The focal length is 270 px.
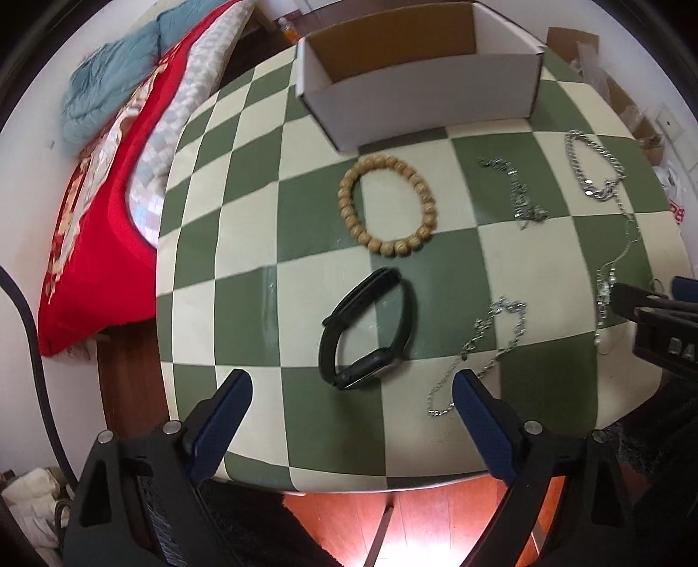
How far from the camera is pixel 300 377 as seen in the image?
0.19 m

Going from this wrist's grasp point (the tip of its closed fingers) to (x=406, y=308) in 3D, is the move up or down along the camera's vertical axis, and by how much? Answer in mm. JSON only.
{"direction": "up", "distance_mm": 27}

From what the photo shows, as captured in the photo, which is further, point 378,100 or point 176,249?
point 176,249

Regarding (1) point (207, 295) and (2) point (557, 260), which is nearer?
(2) point (557, 260)

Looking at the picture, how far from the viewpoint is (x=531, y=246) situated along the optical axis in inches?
5.74

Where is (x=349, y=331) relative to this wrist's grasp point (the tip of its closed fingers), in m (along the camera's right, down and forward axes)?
(-0.001, -0.011, 0.049)

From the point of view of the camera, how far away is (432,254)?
16.9 cm

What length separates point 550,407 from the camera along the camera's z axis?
0.12 metres

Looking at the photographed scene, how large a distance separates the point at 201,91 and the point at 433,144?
2.034 ft

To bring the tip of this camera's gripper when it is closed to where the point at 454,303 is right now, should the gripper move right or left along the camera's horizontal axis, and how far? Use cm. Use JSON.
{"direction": "right", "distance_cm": 6.5}

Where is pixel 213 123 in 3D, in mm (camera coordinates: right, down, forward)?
(-207, -259, 302)

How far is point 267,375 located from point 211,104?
448 mm

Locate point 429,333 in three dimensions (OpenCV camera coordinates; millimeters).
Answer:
(49, 23, 162)

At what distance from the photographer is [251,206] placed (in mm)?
232

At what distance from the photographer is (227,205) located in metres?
0.24

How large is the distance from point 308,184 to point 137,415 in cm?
148.8

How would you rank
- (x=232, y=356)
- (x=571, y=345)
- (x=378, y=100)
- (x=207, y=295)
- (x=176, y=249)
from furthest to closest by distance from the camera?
(x=176, y=249)
(x=207, y=295)
(x=232, y=356)
(x=378, y=100)
(x=571, y=345)

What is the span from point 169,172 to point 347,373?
0.46 meters

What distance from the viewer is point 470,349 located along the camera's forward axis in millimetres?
151

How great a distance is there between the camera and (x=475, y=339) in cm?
15.1

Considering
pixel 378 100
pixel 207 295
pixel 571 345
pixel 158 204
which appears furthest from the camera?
pixel 158 204

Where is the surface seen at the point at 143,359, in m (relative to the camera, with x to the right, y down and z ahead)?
(-0.980, 0.302, 0.961)

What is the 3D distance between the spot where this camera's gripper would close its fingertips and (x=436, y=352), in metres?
0.06

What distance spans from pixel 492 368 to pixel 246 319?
0.619ft

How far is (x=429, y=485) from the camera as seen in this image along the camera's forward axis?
143mm

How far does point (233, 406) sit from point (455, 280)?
0.14 metres

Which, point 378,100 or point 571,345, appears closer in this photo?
point 571,345
